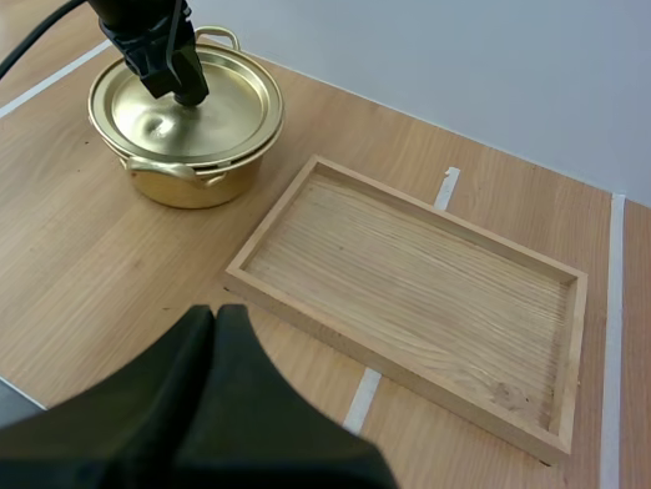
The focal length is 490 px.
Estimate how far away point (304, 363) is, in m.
0.354
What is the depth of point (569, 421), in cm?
31.8
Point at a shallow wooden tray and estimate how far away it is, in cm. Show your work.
Location: (569, 303)
Endpoints: (271, 210), (578, 374)
Span in pixels = √((578 − 271)² + (374 − 210)²) = 348 px
Actual span ≈ 25.9 cm
Distance = focal length × actual span / span in pixels = 490 × 25.9 / 348 = 36.5 cm
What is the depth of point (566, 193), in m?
0.498
